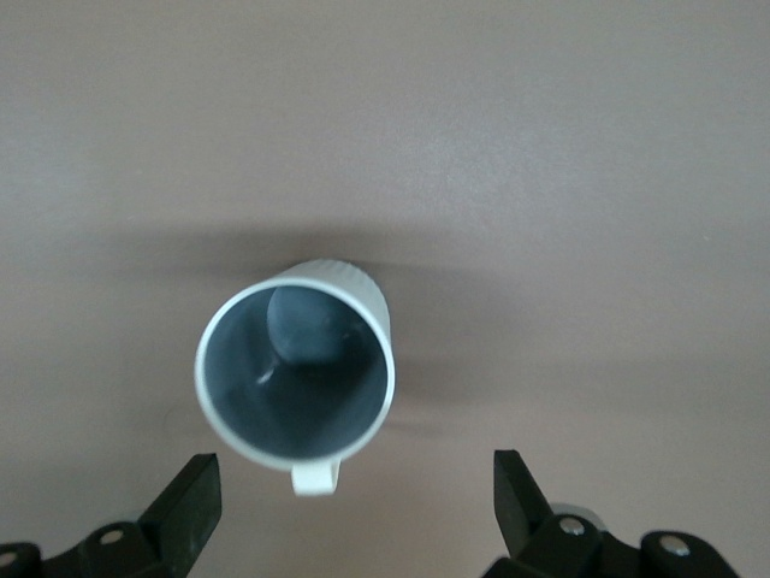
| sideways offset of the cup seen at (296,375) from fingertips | Left: 4.5 cm |
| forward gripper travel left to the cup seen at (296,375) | 12.5 cm |
